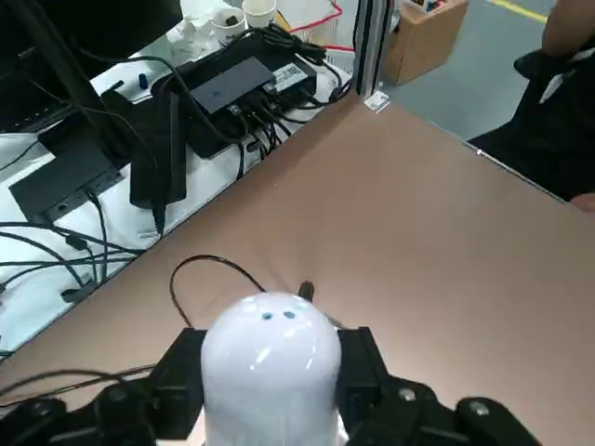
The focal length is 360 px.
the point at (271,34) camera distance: 68.5 cm
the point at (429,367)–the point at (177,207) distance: 43.4 cm
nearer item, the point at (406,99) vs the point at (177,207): the point at (177,207)
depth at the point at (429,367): 44.4 cm
